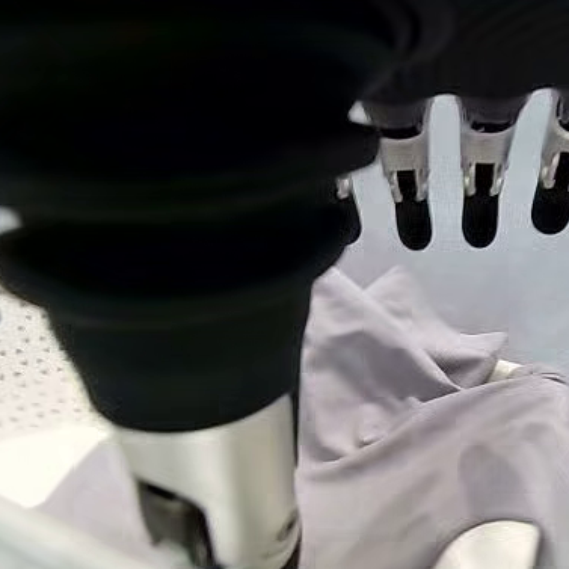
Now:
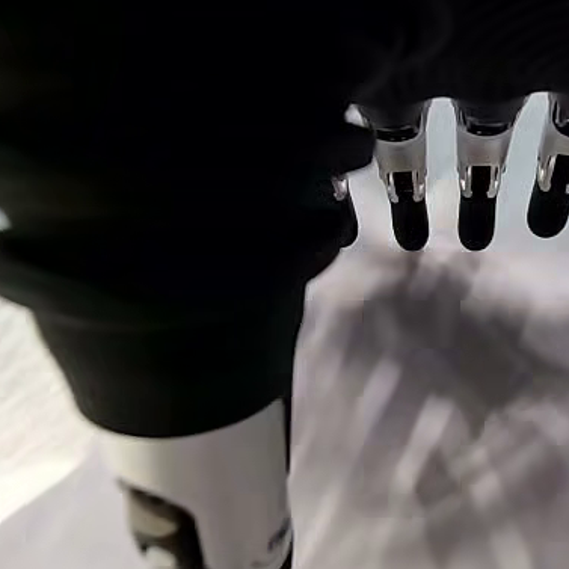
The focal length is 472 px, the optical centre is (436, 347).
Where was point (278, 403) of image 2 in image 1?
on the gripper
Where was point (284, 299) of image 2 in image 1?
on the gripper
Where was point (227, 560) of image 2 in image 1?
on the gripper
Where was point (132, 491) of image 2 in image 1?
on the gripper
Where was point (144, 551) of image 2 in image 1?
on the gripper
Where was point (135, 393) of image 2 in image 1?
on the gripper
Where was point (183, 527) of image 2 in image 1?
on the gripper
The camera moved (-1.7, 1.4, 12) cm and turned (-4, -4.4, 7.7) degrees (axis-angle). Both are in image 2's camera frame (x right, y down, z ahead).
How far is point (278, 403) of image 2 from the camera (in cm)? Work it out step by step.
In image 1: it moves with the camera, so can't triangulate
Depth ≈ 6.8 cm
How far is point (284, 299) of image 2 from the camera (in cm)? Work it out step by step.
In image 1: it moves with the camera, so can't triangulate
Depth ≈ 6.1 cm
